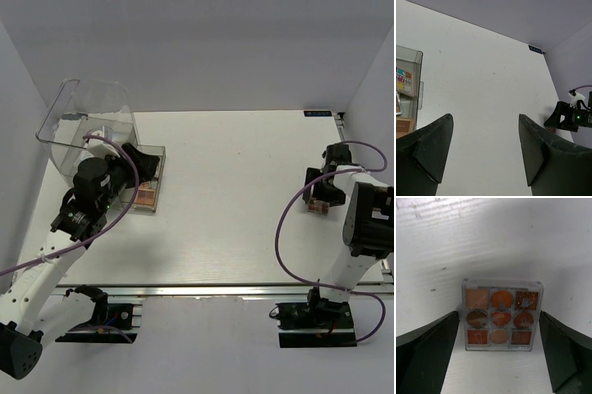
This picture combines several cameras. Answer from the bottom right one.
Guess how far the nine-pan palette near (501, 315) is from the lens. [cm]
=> about 14.6 cm
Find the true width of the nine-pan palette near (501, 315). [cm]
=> about 6.8 cm
